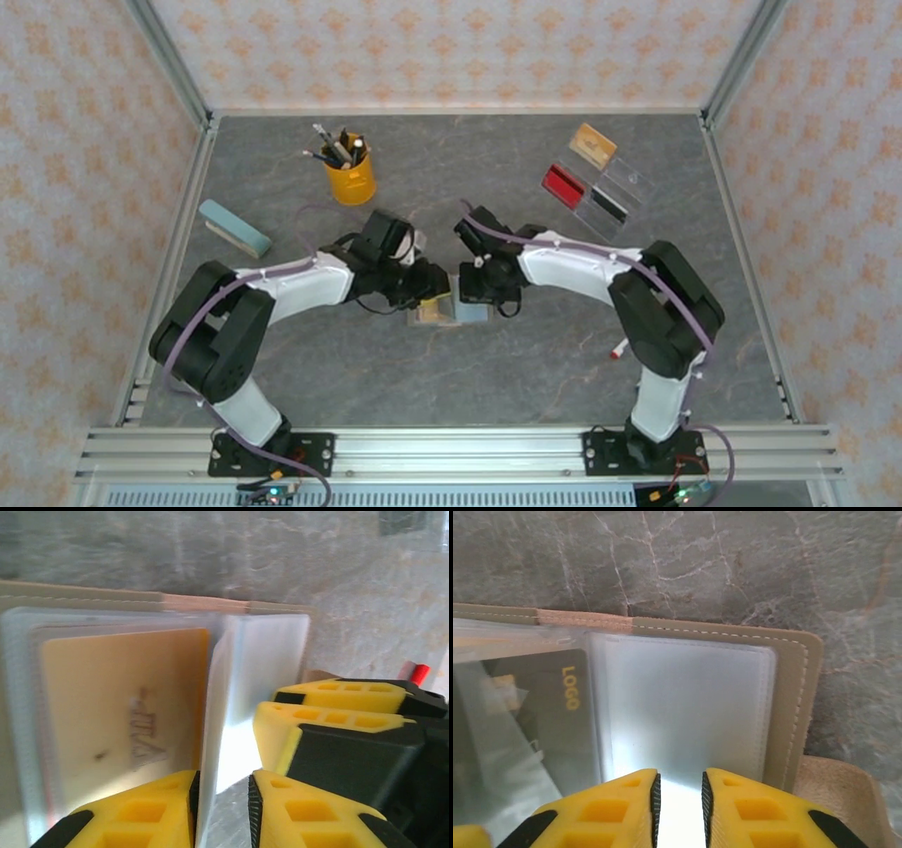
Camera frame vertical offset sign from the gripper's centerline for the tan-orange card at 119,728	Up.
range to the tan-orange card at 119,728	9 cm.
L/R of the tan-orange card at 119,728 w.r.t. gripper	Left.
